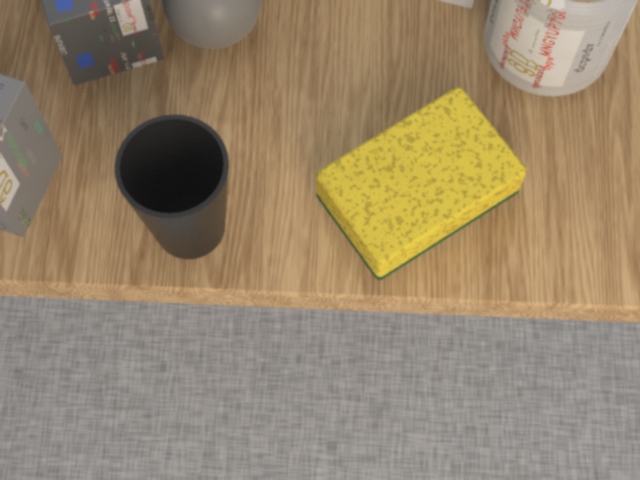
dist the sponge at x=419, y=182 to the cup at x=176, y=182 = 15.5 cm
est. distance pixel x=513, y=28 to pixel x=135, y=58 = 25.5 cm
pixel x=232, y=34 distance from pixel x=631, y=247 = 29.6 cm
the cup at x=176, y=182 distance to camera = 70.2 cm
depth to pixel x=583, y=473 = 132.6 cm
lens-to-sponge at x=419, y=182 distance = 69.0 cm
